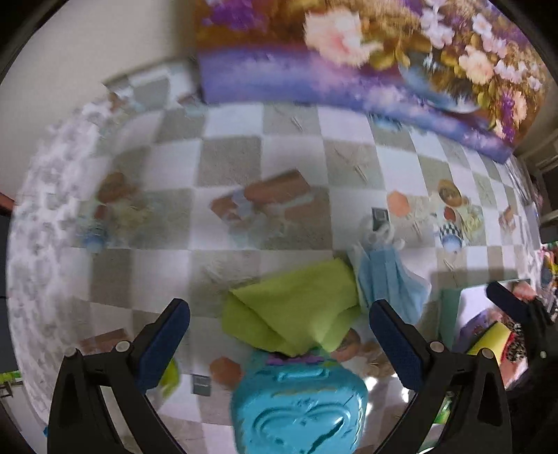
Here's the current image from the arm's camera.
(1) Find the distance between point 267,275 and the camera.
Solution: Approx. 19 centimetres.
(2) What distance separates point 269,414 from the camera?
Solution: Approx. 9 centimetres.
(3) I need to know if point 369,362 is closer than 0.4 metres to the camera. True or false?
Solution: True.
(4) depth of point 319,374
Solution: Approx. 10 centimetres.
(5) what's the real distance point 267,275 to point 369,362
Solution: Approx. 14 centimetres.
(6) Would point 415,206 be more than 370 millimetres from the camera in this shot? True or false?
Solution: False.
